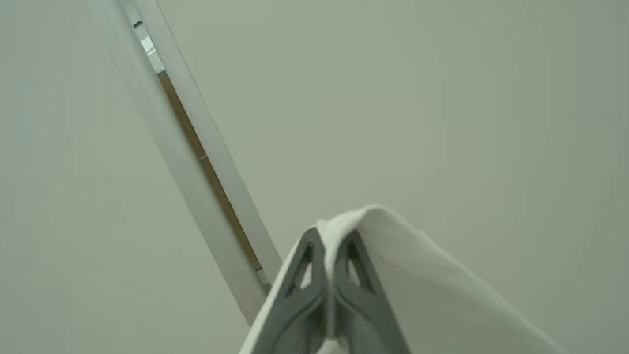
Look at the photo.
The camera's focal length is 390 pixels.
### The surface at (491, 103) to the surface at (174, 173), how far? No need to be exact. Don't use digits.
Four hundred three millimetres

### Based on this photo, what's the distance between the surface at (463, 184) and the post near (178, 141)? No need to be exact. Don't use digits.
Three hundred sixty-four millimetres

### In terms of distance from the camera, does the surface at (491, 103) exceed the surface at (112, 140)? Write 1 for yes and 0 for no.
0

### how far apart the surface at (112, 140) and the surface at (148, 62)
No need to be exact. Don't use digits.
One hundred eighteen millimetres

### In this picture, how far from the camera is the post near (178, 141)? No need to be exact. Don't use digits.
Five hundred twenty-one millimetres

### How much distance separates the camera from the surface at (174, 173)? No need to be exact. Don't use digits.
Five hundred twenty-seven millimetres

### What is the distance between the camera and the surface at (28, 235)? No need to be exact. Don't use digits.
Five hundred eighty-eight millimetres

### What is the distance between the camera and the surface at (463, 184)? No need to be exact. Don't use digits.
Four hundred fifty-seven millimetres

